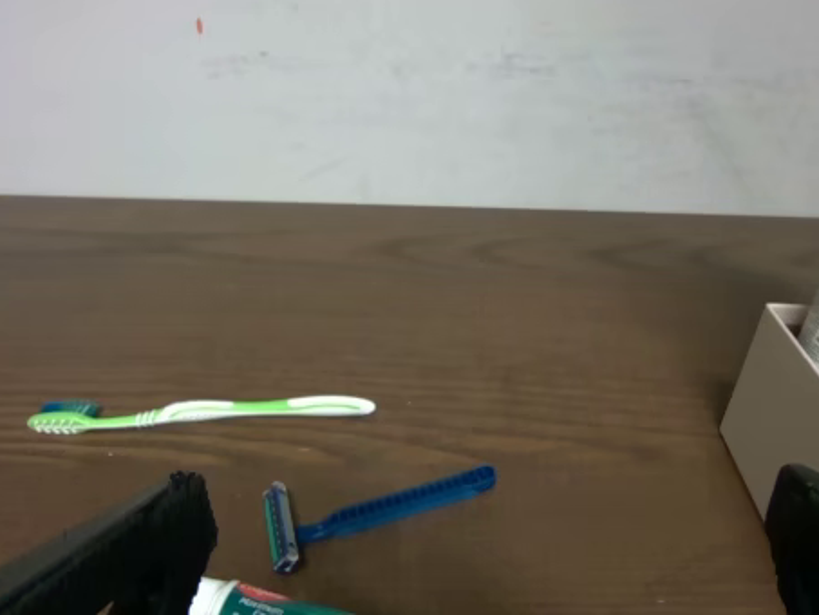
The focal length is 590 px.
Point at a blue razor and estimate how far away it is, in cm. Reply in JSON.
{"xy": [369, 514], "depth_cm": 28.5}
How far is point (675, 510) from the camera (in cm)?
30.5
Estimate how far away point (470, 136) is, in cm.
58.6
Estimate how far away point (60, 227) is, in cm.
53.2
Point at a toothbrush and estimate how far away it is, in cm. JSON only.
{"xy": [67, 416], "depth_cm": 33.0}
